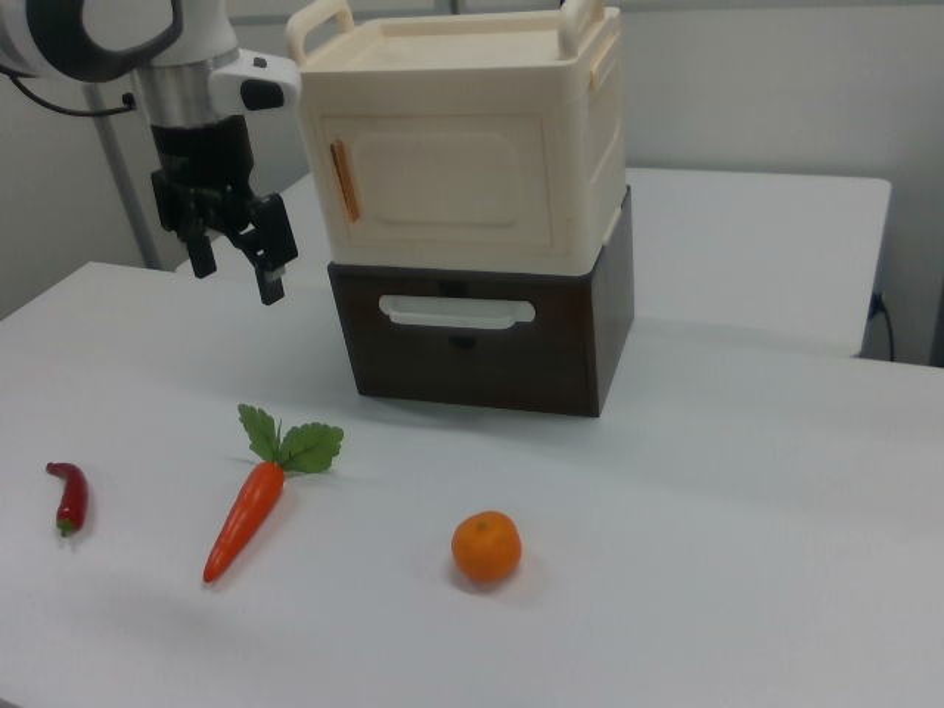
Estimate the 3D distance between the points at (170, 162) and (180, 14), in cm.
12.8
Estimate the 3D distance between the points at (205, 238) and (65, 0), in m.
0.292
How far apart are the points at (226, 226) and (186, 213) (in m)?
0.053
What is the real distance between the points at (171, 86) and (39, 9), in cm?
12.2
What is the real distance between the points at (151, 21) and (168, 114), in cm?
9.1
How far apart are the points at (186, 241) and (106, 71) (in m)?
0.229
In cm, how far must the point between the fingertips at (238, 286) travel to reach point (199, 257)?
4.8
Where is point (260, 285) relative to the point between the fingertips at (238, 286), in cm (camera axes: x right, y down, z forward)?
3.1, 0.2, -4.3
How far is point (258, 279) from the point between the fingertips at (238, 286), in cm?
5.5
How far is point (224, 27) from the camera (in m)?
0.691
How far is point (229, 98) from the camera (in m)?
0.697
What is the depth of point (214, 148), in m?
0.721
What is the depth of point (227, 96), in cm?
69.6
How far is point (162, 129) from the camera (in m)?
0.730
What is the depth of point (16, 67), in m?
0.625
